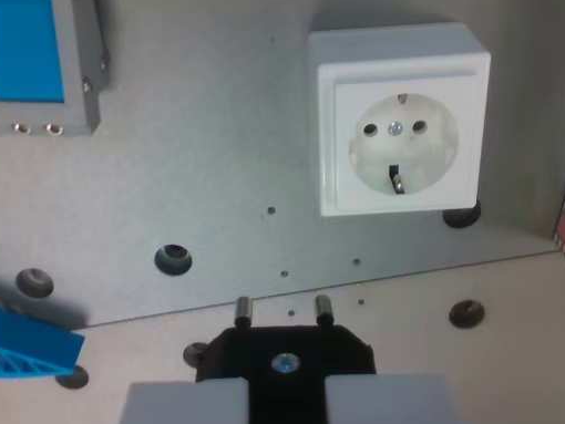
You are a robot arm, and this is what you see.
1. How much distance separates the camera from the spot at pixel (42, 287)?
approximately 337 millimeters
2. what depth is the spot at pixel (454, 144) at
approximately 250 millimeters
3. What is the distance between the camera and the spot at pixel (177, 12)?
approximately 275 millimeters
4. Need the camera-distance difference: the spot at pixel (223, 96) minus the spot at pixel (347, 74).
approximately 53 millimeters
5. What distance is the spot at pixel (291, 273) from the camera at?
approximately 336 millimeters
